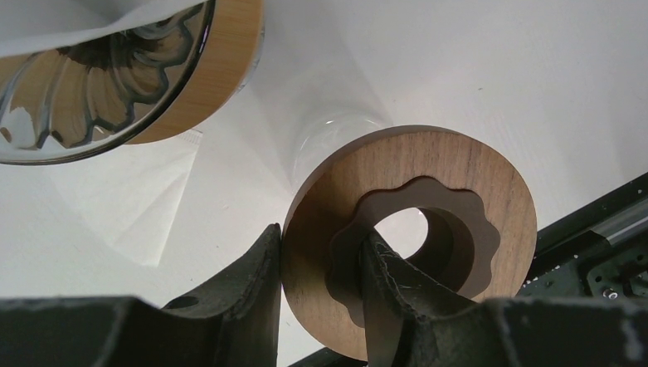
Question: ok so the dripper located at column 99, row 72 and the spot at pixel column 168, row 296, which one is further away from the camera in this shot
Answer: Farther: the spot at pixel column 168, row 296

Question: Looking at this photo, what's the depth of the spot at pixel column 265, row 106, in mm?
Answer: Around 257 mm.

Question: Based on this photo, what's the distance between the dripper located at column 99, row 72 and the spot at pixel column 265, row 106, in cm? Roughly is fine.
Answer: I get 14 cm.

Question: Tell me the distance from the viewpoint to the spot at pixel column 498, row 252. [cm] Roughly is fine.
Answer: Maybe 14 cm.

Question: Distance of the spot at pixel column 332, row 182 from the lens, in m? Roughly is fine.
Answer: Around 0.12 m.

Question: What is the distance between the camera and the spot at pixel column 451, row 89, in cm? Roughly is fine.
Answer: Somewhere near 26 cm.

